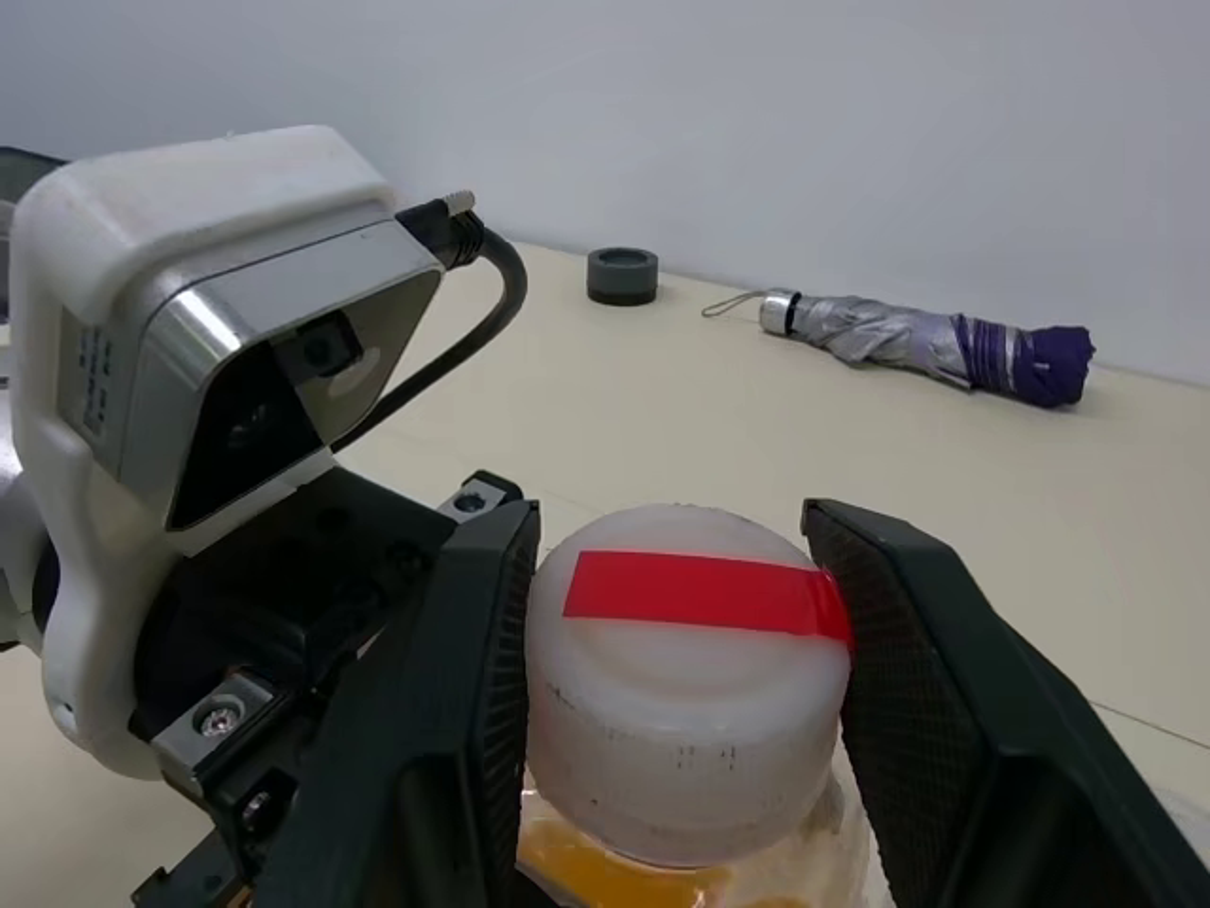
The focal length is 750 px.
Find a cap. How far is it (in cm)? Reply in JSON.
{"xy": [691, 674], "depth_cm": 7.7}
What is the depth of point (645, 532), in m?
0.092
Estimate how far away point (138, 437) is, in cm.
9.4
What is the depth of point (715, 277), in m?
0.708
